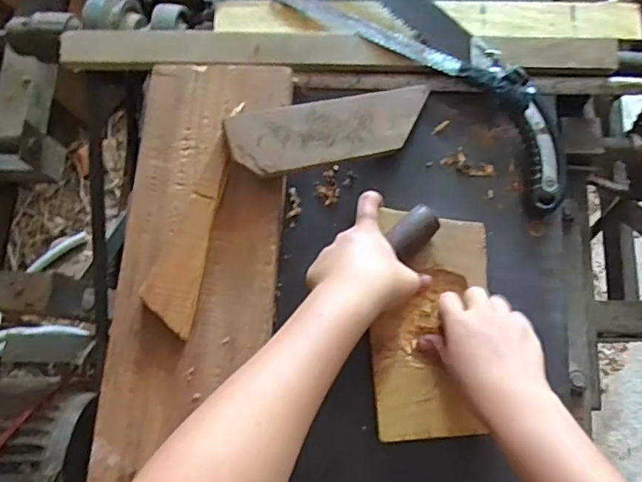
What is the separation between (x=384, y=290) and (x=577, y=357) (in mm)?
282

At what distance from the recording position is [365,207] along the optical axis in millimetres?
510

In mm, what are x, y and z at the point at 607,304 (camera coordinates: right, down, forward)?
(348, 77, 635)

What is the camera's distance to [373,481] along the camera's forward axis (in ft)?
1.66

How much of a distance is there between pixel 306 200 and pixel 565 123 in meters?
0.31

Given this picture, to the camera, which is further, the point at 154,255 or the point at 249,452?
the point at 154,255

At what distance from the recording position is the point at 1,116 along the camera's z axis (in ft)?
2.57

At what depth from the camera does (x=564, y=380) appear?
519 mm

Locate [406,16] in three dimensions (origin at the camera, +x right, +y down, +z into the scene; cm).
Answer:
(9.2, -24.3, 57.9)

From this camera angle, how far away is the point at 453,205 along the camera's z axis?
566mm

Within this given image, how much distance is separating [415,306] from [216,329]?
7.46 inches

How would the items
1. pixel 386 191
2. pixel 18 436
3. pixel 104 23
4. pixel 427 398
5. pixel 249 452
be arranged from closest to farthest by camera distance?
pixel 249 452 → pixel 427 398 → pixel 386 191 → pixel 104 23 → pixel 18 436

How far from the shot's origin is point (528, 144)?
21.73 inches

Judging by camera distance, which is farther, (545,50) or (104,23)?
(104,23)

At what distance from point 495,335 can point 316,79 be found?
328 millimetres

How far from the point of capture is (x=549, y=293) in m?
0.53

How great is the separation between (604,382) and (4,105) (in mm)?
1371

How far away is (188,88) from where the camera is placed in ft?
1.80

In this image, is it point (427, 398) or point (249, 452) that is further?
point (427, 398)

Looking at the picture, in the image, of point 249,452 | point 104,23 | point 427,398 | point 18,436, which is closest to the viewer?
point 249,452

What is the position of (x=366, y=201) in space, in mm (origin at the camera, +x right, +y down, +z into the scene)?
(44, -38, 515)

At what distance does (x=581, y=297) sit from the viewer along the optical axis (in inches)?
23.36

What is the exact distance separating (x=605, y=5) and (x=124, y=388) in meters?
0.64
